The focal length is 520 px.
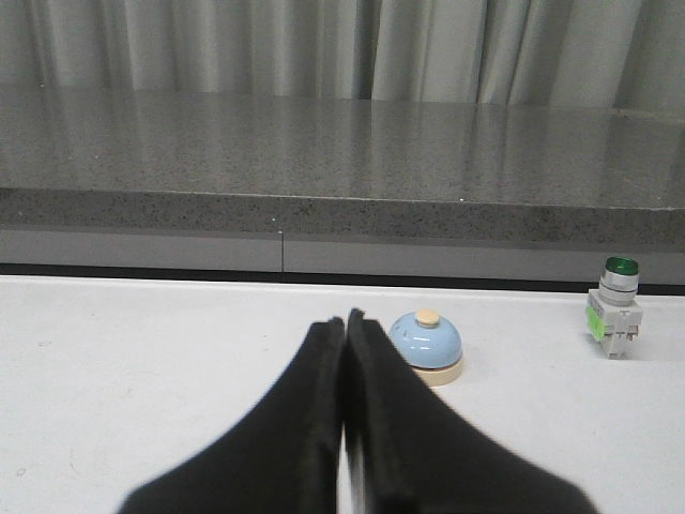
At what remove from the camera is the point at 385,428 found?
0.243 ft

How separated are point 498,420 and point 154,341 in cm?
27.8

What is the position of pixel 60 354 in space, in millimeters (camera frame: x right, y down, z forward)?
(-224, 96, 419)

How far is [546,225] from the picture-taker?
0.510 metres

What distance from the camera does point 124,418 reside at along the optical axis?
0.360 meters

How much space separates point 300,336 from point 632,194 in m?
0.368

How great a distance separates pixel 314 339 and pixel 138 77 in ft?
3.635

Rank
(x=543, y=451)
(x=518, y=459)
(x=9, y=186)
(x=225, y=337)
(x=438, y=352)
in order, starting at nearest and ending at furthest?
(x=518, y=459) → (x=543, y=451) → (x=438, y=352) → (x=225, y=337) → (x=9, y=186)

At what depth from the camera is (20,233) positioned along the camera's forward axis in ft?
1.726

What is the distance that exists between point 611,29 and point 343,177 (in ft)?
2.635

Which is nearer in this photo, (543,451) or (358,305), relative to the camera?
(543,451)

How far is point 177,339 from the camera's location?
44.4cm

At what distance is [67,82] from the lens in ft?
3.573

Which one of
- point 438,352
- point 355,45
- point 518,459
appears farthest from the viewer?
point 355,45

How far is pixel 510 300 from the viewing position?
0.525 metres

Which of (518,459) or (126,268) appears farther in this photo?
(126,268)

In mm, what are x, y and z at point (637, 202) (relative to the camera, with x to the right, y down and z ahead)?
(287, -30, 516)

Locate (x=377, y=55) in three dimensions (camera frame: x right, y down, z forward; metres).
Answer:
(0.068, -0.357, 1.055)

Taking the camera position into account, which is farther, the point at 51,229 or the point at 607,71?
the point at 607,71

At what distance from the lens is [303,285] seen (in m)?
0.541

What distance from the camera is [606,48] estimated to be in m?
1.074

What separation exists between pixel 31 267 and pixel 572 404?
520mm

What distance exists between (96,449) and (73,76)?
0.969 metres
